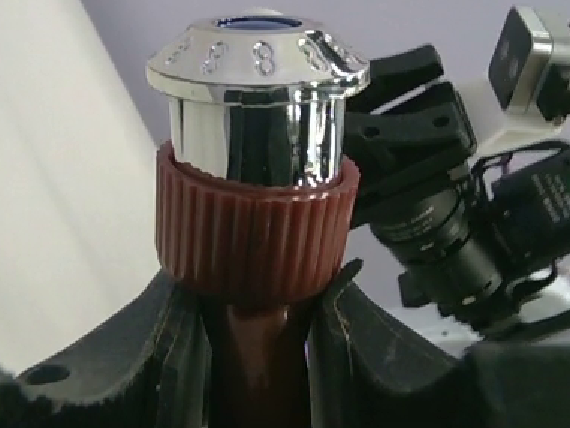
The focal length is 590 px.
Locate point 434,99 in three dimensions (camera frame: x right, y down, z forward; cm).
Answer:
(7.7, -5.9, 30.4)

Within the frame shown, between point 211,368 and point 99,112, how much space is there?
2.143ft

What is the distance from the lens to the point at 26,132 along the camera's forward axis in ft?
1.86

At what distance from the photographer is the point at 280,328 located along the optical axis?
4.13 inches

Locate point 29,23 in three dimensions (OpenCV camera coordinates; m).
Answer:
(-0.289, -0.215, 0.642)

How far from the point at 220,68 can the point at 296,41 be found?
15 mm

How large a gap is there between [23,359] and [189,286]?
0.41 metres

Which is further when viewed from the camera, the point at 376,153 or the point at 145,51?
the point at 145,51

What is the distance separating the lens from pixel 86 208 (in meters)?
0.61

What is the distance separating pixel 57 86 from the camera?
0.65 metres

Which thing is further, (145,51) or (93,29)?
(145,51)

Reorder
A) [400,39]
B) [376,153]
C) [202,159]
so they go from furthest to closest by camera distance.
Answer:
[400,39] → [376,153] → [202,159]

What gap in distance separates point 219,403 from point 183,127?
0.165ft

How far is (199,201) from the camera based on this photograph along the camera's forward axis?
0.10 m

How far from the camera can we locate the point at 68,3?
0.74 m

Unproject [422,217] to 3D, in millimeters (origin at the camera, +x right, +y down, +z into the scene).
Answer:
(73, 2, 316)

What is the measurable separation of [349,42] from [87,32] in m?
0.35

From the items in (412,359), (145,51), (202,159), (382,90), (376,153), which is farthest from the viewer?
(145,51)

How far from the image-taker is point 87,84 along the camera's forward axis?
708mm

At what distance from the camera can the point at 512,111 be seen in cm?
28.8

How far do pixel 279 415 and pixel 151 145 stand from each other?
0.73m

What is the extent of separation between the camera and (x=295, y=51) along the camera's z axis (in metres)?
0.10

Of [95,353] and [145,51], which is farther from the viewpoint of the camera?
[145,51]
